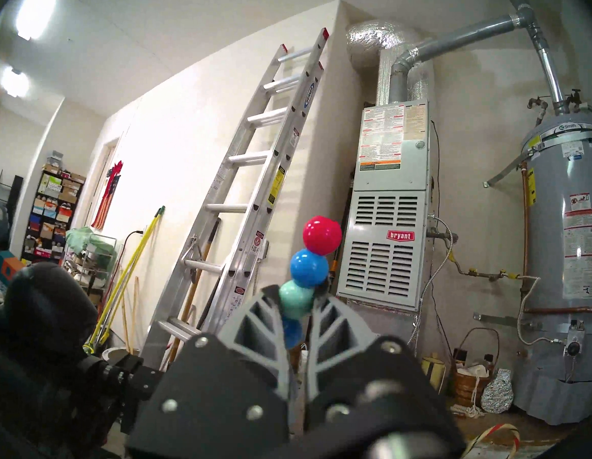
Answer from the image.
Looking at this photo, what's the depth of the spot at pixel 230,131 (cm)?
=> 181.6 centimeters
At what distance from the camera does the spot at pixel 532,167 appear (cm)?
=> 108.2 centimeters
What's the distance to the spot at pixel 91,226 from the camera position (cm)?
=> 295.1 centimeters
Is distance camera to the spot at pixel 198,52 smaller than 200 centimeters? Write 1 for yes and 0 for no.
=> 0
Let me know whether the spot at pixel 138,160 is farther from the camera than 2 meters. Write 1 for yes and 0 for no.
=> 1
